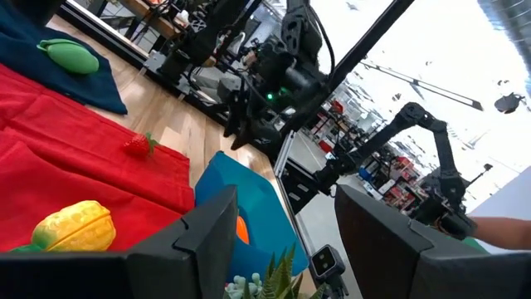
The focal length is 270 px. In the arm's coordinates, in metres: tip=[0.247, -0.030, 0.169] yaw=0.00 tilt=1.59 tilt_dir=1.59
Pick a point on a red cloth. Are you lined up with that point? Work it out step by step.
Red cloth: at (67, 165)
Where the gripper would land, going straight down: below the picture
Gap right in the picture ~ -0.141 m
Gap up in the picture ~ 0.166 m
Picture right, in the arm's axes = (cos(yaw), sin(yaw)) = (cos(0.00), sin(0.00)) = (1.000, 0.000)
Picture up, in the arm's axes = (-sin(yaw), cos(yaw)) = (0.000, 1.000)
Move = gap right * picture right + gap up * picture up = -0.141 * (1.000, 0.000) + 0.166 * (0.000, 1.000) = (-0.141, 0.166) m
Target = tip + move = (0.247, -0.030) + (-0.141, 0.166) = (0.106, 0.136) m
Distance to move = sqrt((-0.141)**2 + 0.166**2) = 0.218 m
Lined up (within 0.02 m)? 0.218 >= 0.02, so no
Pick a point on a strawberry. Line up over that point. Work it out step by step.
Strawberry: at (138, 146)
Where the gripper would land, going straight down: below the picture
Gap right in the picture ~ -0.112 m
Gap up in the picture ~ 0.269 m
Picture right, in the arm's axes = (cos(yaw), sin(yaw)) = (cos(0.00), sin(0.00)) = (1.000, 0.000)
Picture up, in the arm's axes = (-sin(yaw), cos(yaw)) = (0.000, 1.000)
Move = gap right * picture right + gap up * picture up = -0.112 * (1.000, 0.000) + 0.269 * (0.000, 1.000) = (-0.112, 0.269) m
Target = tip + move = (0.247, -0.030) + (-0.112, 0.269) = (0.135, 0.239) m
Distance to move = sqrt((-0.112)**2 + 0.269**2) = 0.291 m
Already lined up (within 0.02 m)? 0.291 >= 0.02, so no
